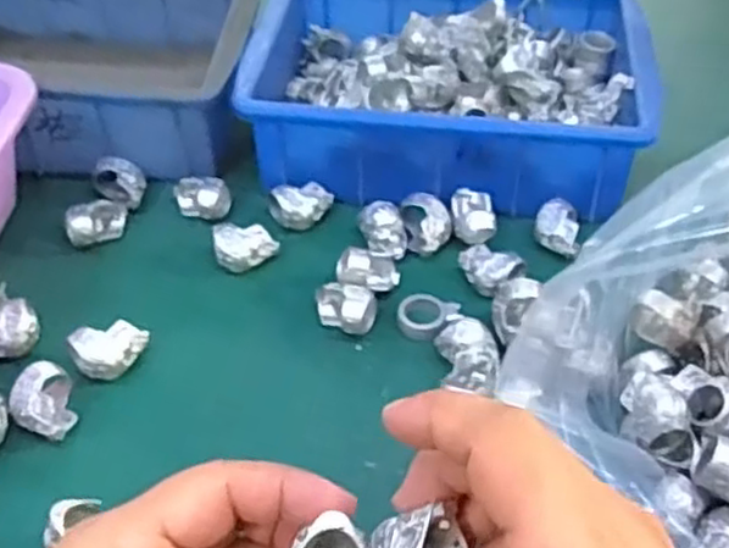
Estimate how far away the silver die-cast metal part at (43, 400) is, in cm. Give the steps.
Edge pixels: (46, 360), (46, 439)
Physical size ≈ 3.7 cm
Apparent size = 439 - 360 = 79 px
Focal length ≈ 840 px
Depth = focal length · physical size / apparent size = 840 · 3.7 / 79 = 39.3 cm
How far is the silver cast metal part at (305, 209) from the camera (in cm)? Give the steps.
Edge pixels: (268, 202), (334, 202)
Physical size ≈ 3.9 cm
Apparent size = 334 - 268 = 66 px
Depth = focal length · physical size / apparent size = 840 · 3.9 / 66 = 49.6 cm
